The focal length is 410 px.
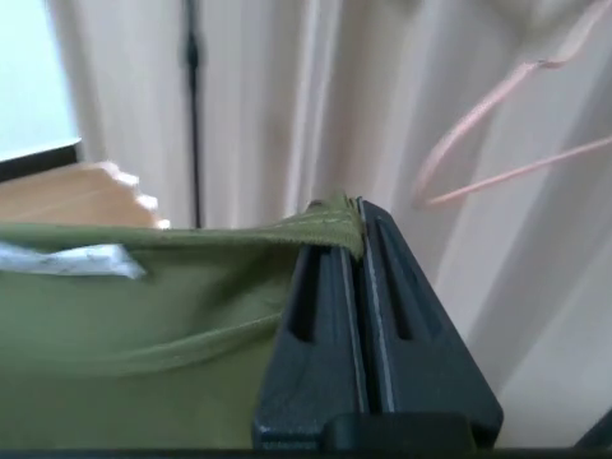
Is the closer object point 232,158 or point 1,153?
point 232,158

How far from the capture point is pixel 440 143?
0.606 m

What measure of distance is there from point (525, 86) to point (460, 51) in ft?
0.312

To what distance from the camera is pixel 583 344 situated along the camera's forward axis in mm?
613

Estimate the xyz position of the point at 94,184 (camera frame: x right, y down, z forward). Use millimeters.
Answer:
(-800, -172, 1598)

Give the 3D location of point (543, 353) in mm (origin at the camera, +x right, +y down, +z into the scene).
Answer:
(395, 207, 671)

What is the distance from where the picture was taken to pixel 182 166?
1.141 meters

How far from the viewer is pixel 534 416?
742mm

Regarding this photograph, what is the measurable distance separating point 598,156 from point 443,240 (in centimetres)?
25.2

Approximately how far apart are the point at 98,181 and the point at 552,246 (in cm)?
155.2

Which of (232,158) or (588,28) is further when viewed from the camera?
(232,158)

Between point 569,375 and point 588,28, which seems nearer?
point 588,28

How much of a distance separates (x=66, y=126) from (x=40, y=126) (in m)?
0.098

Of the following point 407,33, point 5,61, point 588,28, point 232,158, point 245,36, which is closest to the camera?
point 588,28

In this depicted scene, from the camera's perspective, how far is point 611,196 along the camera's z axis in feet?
1.647

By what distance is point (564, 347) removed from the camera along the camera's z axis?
63.9cm

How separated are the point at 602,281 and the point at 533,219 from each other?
0.122m

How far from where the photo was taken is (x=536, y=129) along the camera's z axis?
512 mm

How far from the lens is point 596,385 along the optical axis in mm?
624

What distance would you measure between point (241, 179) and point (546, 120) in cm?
64.9

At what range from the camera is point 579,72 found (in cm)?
45.5

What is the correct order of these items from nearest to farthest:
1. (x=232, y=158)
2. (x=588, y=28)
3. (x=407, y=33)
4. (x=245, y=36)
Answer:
(x=588, y=28) < (x=407, y=33) < (x=245, y=36) < (x=232, y=158)

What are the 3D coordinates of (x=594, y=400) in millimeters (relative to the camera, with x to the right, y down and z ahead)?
(458, 272, 635)
